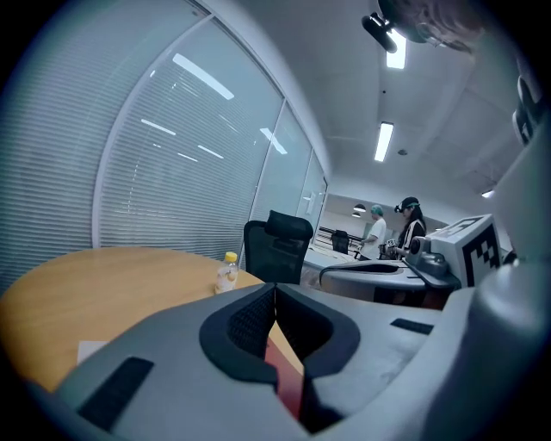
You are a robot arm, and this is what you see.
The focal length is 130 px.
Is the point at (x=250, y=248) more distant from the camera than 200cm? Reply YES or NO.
NO
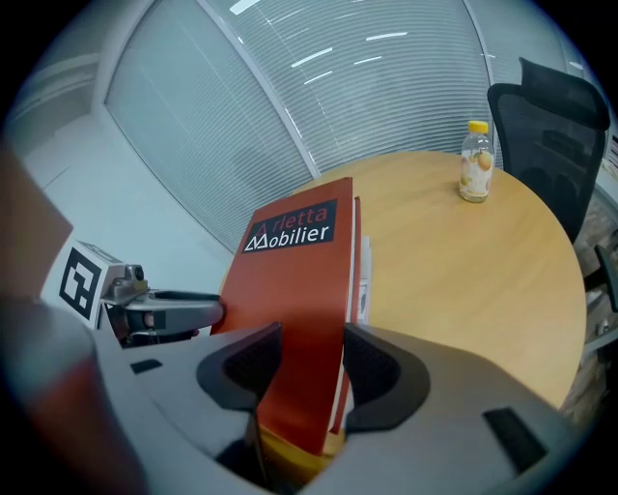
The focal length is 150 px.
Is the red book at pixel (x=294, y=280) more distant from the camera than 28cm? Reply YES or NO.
NO
